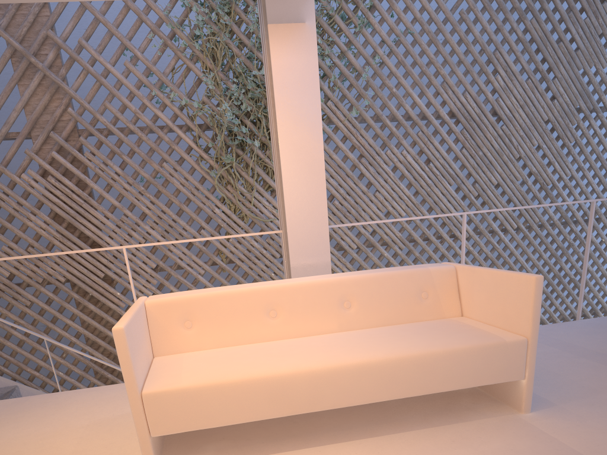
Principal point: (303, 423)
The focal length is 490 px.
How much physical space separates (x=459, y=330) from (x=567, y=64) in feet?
11.1

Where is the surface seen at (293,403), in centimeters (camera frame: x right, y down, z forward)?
(-2, -5, 114)

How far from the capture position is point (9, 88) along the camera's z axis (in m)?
2.59

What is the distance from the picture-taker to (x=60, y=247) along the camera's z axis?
9.38ft

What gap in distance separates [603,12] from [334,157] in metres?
2.16

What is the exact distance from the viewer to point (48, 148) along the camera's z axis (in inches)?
108

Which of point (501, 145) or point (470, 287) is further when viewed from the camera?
point (501, 145)

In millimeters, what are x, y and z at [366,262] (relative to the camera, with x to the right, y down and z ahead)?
(450, -1157, 3508)

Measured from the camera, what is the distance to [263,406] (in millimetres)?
1124

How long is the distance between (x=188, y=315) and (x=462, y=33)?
3.10 metres

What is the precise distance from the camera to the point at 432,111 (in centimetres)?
439

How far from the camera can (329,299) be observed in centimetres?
143

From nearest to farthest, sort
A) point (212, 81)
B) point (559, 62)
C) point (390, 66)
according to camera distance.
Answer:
point (212, 81)
point (390, 66)
point (559, 62)

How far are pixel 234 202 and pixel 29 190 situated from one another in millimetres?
1151

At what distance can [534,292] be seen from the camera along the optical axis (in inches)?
45.4

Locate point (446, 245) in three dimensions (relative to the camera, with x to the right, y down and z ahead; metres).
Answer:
(1.43, -1.77, 4.86)

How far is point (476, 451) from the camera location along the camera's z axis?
3.63 ft

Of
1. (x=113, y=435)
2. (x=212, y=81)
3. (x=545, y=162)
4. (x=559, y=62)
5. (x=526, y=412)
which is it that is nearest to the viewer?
(x=526, y=412)

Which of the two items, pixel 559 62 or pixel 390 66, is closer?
pixel 390 66

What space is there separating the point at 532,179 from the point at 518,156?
4.99ft

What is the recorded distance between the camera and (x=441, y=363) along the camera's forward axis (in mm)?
1172

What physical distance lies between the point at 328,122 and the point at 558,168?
182cm
